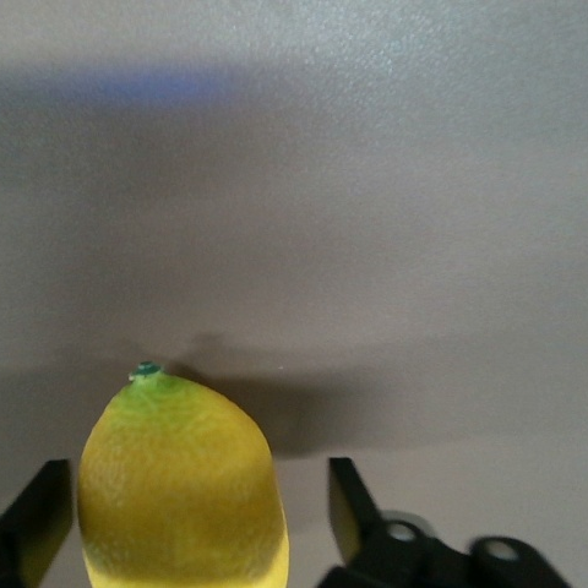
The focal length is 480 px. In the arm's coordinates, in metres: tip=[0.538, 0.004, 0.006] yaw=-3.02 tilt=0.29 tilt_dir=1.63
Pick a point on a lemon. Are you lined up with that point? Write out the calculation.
Lemon: at (181, 508)
Where the gripper would land: (203, 443)
Offset right in the picture ≈ -0.001 m
Offset up in the picture ≈ 0.021 m (measured parallel to the ground, though from here the point appears below the landing spot)
Picture right, in the arm's axes = (cos(yaw), sin(yaw)) = (cos(-3.02), sin(-3.02)) = (-0.993, -0.121)
Picture up, in the arm's axes = (-sin(yaw), cos(yaw)) = (0.121, -0.993)
Move = offset right · picture right + offset up · picture up = -0.001 · (-0.993, -0.121) + 0.021 · (0.121, -0.993) = (0.004, -0.021) m
Goal = tip + move = (0.538, 0.004) + (0.004, -0.021) = (0.542, -0.017) m
Distance to move = √(0.004² + (-0.021)²) = 0.021 m
Lined up (within 0.02 m)? 0.021 ≥ 0.02, so no
